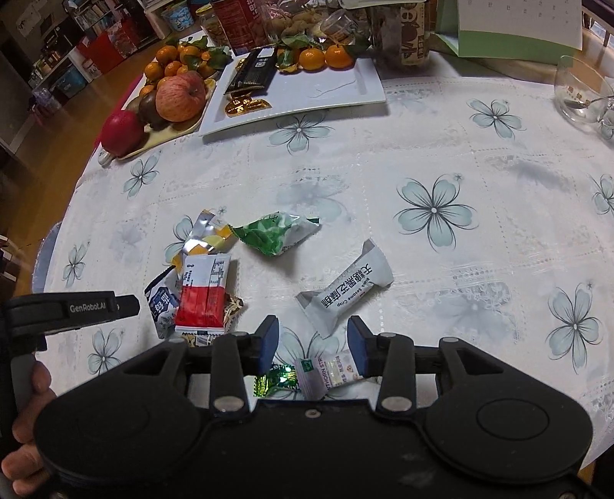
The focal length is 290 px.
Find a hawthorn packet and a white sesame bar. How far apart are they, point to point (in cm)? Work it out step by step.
Hawthorn packet: at (330, 374), depth ≈ 19.5 cm
White sesame bar: at (345, 288), depth ≈ 21.8 cm
Offset in the image plane ≈ 6.3 cm
Depth offset = 21.8 - 19.5 = 2.3 cm
Straight-line distance = √(offset in the image plane² + depth offset²) = √(6.3² + 2.3²) = 6.7 cm
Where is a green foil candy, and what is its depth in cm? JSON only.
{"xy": [274, 382], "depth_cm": 20.5}
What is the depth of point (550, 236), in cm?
21.1
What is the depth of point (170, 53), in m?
0.410
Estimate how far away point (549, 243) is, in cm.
20.9
